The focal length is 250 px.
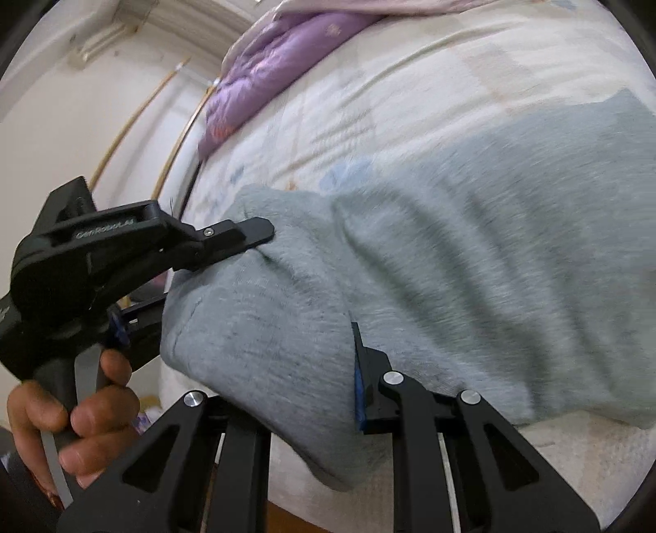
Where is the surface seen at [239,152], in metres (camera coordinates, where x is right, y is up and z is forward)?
(-0.258, 0.325, 0.626)

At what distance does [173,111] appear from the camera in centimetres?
184.0

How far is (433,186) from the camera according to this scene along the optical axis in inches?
6.26

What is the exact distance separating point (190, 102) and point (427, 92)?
2.90 metres

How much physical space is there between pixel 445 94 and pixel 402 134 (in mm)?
82

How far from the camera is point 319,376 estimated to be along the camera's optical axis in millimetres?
90

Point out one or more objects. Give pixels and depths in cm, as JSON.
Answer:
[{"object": "garment", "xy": [472, 254], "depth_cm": 13.6}]

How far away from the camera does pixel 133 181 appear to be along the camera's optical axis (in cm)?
149.0

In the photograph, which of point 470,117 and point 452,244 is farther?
point 470,117

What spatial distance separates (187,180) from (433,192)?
195.4 centimetres

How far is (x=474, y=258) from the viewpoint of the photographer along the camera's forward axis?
0.14 meters

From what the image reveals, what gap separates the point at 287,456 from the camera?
226mm

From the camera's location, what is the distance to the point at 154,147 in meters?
1.67

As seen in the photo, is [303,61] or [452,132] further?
[303,61]

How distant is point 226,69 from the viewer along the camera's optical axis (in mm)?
985

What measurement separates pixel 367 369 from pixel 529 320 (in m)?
0.10

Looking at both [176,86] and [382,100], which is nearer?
[382,100]

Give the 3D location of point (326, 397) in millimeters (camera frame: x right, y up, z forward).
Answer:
(-1, -49, 86)
